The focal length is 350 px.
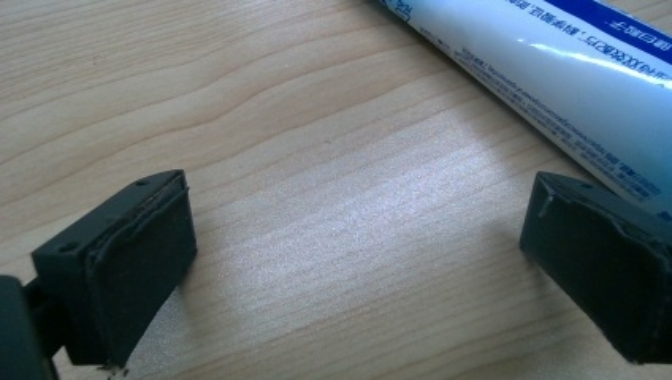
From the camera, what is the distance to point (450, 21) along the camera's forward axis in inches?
4.36

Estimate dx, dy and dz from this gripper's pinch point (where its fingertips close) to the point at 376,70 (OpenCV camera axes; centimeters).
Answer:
(0.5, -4.5, 1.2)

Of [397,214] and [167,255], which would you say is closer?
[167,255]

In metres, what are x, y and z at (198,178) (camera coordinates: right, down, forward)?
(-0.043, -0.004, 0.107)

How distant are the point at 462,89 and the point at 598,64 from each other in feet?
0.13

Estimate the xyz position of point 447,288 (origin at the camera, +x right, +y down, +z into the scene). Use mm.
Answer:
(31, 27, 95)

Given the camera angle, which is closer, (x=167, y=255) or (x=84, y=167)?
(x=167, y=255)

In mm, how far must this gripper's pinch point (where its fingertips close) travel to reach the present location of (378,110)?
30

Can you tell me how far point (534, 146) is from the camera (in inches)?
4.46

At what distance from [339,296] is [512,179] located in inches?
2.57

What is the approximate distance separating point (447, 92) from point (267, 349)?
0.328ft

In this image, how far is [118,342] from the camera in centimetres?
6.1

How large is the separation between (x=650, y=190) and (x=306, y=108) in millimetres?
100

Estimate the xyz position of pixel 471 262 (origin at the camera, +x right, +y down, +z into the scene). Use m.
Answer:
(0.039, 0.021, 0.098)

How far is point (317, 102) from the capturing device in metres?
0.12

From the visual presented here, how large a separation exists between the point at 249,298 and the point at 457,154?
77 mm

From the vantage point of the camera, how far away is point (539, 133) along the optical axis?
11.5 cm

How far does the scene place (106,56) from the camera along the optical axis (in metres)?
0.12

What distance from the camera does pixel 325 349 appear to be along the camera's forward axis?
0.291ft

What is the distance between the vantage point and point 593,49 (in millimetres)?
92

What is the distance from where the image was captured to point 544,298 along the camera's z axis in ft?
0.31

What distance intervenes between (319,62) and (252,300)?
0.277ft

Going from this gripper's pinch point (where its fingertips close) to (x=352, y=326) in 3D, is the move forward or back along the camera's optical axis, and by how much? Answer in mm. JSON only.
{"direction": "back", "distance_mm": 21}

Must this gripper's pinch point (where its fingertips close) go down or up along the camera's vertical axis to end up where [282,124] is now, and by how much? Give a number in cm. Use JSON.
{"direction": "up", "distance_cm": 2.4}
